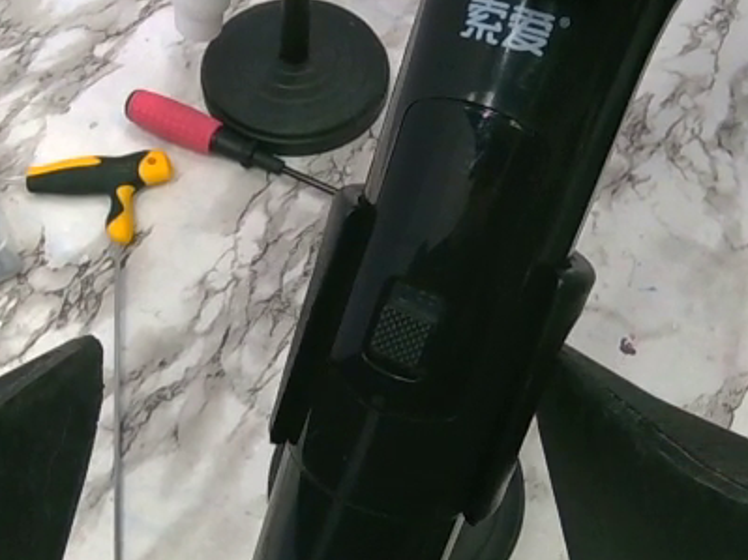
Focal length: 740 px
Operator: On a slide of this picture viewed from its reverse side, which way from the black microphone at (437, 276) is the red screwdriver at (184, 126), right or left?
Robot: right
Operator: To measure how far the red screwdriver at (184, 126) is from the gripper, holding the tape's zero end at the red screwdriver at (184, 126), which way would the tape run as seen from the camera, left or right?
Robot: right
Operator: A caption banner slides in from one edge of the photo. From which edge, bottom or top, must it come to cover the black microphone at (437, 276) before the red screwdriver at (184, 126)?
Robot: bottom
